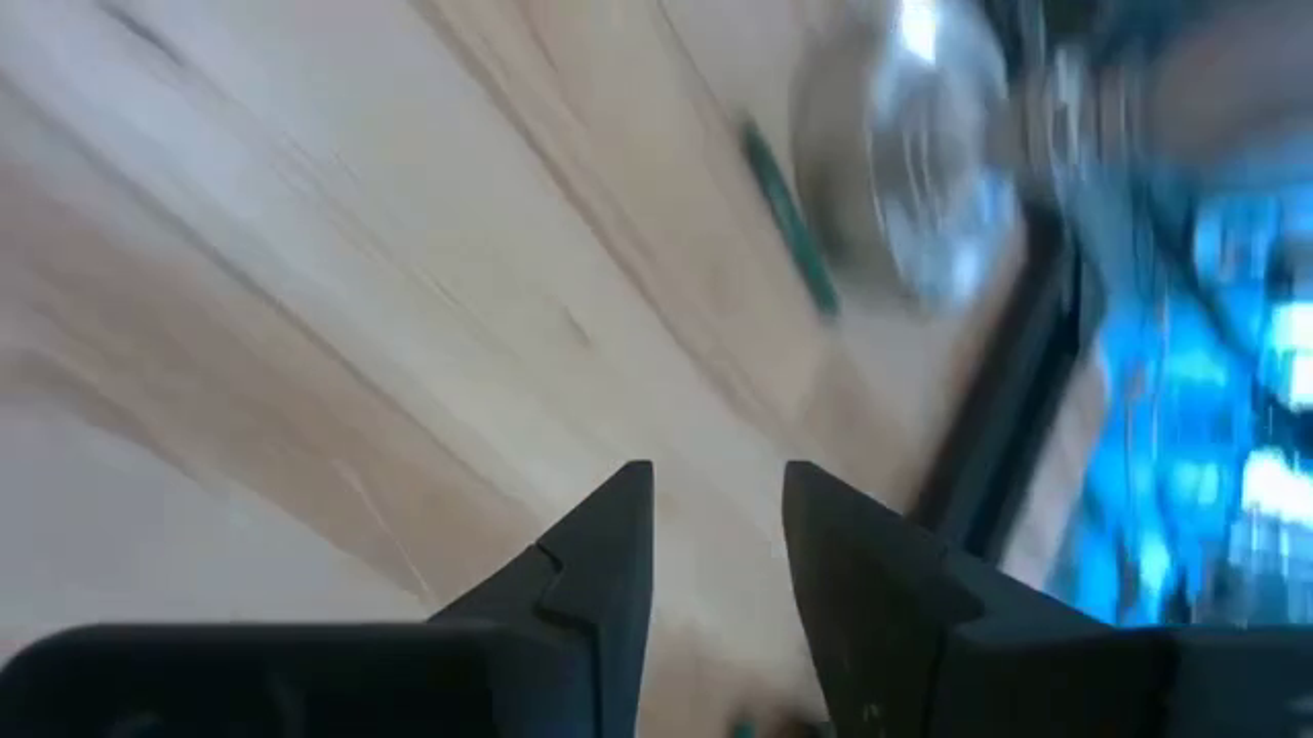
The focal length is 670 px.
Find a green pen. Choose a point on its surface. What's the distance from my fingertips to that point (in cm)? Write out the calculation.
Where the fingertips would meet: pixel (723, 487), depth ≈ 10.9 cm
Green pen: pixel (790, 216), depth ≈ 26.4 cm
Forward = object depth − fingertip depth = 26.4 − 10.9 = 15.5 cm
Right of the fingertips ≈ 4.2 cm
Down from the fingertips ≈ -8.1 cm
Straight-line distance = √(forward² + right² + down²) = √(15.5² + 4.2² + (-8.1)²) = 18.0 cm
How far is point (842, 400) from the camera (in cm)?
29.1
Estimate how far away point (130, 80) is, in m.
0.133
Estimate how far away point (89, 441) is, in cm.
13.1
